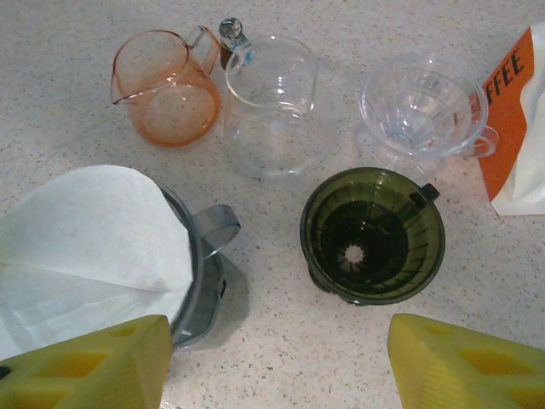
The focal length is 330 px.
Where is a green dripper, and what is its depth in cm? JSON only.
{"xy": [373, 233], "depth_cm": 30.6}
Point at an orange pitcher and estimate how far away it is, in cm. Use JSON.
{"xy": [165, 89], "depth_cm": 40.8}
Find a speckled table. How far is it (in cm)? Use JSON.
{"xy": [76, 102], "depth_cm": 41.2}
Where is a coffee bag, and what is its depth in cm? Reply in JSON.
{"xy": [515, 120], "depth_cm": 28.4}
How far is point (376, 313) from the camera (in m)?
0.305
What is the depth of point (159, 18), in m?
0.452
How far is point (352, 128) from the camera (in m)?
0.373
